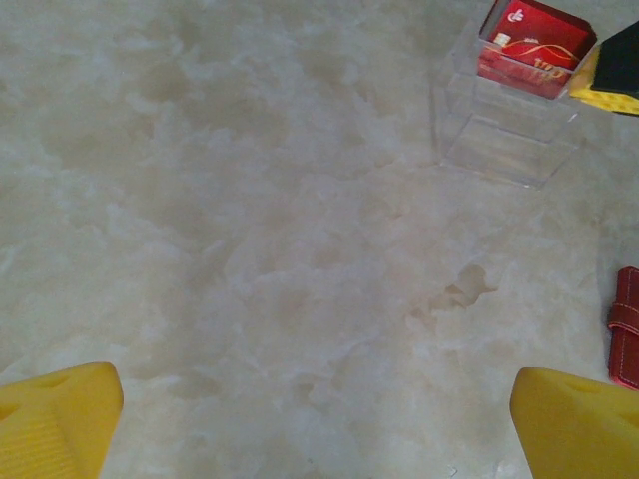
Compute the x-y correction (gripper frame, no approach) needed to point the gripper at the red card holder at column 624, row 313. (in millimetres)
246 millimetres right; 115 millimetres down
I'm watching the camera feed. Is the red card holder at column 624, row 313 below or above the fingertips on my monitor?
above
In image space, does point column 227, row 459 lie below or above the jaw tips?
below
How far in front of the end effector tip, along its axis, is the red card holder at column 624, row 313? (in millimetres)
approx. 186 millimetres
